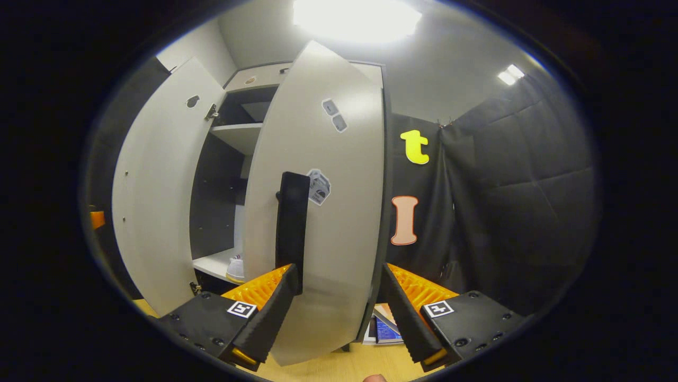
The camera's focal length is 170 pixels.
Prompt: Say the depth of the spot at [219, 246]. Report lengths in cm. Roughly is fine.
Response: About 46 cm.

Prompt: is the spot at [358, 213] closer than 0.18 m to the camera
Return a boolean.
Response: False

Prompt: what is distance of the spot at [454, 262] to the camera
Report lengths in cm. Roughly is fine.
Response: About 79 cm.

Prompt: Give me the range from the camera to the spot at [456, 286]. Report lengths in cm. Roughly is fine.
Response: About 69 cm.

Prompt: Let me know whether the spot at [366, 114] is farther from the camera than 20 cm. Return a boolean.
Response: True

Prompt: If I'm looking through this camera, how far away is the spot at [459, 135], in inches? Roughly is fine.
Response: About 33 in.

